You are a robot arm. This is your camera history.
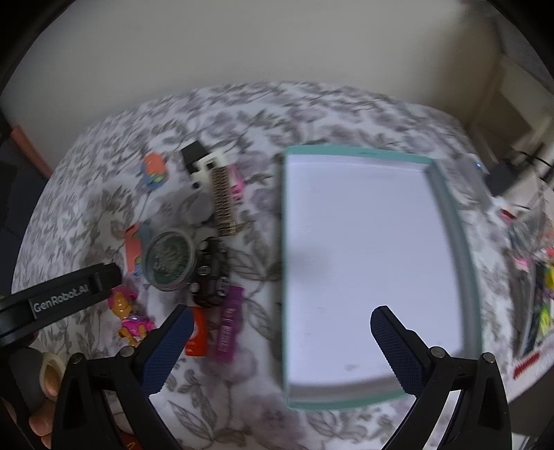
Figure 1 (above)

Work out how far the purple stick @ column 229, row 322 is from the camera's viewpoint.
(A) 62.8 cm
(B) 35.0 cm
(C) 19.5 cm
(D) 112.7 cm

C

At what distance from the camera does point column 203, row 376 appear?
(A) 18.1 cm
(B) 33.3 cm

A

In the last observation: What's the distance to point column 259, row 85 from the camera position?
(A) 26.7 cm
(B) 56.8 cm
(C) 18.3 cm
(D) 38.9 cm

D

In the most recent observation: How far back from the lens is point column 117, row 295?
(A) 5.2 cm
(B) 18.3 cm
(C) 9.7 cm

B

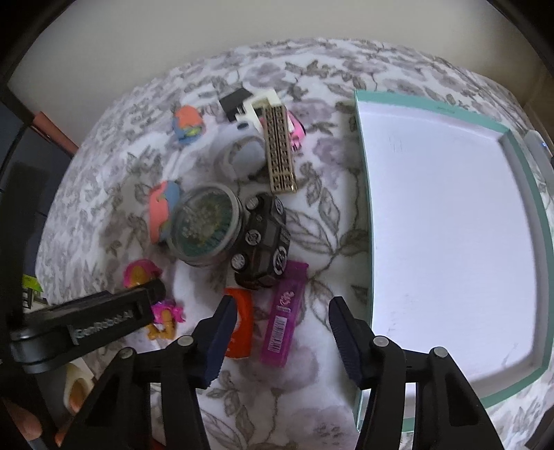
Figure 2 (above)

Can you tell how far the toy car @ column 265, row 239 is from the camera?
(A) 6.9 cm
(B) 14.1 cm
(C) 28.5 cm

B

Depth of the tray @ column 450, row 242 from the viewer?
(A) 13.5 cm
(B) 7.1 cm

A

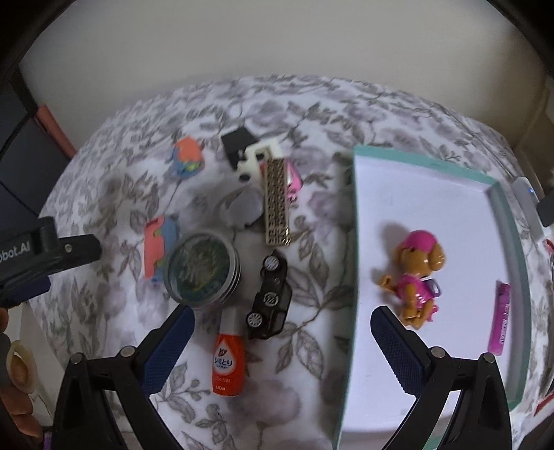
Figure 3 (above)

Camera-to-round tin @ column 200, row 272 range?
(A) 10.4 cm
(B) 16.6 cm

B

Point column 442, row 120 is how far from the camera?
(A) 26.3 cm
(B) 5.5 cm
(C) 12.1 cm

A

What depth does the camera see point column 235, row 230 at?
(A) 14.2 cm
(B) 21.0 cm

B

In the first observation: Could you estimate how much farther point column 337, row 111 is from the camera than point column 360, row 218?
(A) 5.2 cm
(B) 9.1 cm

B

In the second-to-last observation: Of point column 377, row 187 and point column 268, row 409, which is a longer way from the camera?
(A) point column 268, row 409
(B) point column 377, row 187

B

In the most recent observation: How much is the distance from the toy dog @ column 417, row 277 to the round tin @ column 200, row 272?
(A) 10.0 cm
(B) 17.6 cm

B

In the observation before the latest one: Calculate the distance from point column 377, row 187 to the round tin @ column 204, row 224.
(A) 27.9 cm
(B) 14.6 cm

B

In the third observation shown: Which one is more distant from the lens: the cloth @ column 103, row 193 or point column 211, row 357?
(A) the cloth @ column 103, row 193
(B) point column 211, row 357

A

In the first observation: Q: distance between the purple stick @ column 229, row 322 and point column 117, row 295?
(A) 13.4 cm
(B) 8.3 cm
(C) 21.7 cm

A

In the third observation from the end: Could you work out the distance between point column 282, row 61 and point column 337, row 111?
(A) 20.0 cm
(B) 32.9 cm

A

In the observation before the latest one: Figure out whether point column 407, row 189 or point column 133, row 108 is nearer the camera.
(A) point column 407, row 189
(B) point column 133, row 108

A

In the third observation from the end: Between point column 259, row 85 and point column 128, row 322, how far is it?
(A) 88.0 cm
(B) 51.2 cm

B

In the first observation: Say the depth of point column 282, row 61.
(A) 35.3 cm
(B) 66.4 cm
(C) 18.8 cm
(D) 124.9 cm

A

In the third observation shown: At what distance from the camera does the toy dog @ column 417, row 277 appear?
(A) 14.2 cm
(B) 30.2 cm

A

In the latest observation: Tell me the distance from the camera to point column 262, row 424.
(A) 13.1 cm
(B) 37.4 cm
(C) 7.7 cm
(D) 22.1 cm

A

